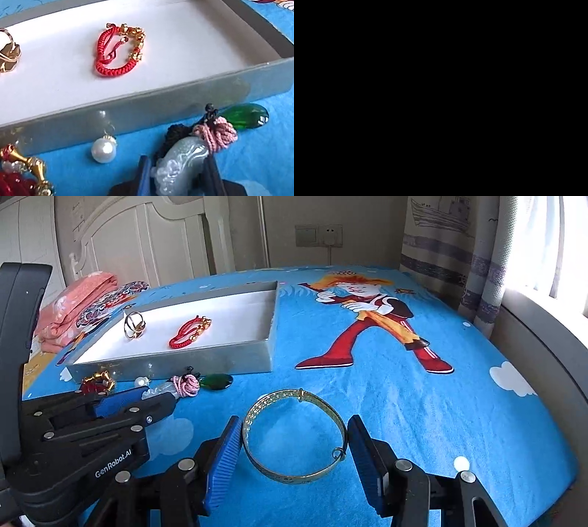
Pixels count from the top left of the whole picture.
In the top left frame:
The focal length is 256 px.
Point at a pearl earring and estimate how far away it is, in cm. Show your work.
Pixel: (103, 150)
Edges: (97, 138), (112, 160)
Apparent span = √((112 - 97)² + (160 - 138)²) = 27 px
True span ≈ 1.5 cm
Distance = focal length · true span / apparent span = 256 · 1.5 / 27 = 14.2 cm
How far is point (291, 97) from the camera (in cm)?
17.2
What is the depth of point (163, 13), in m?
0.258
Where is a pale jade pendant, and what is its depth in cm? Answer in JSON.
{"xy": [178, 172], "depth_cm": 11.4}
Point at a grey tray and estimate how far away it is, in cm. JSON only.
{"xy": [285, 73], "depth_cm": 15.9}
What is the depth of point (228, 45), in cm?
21.4
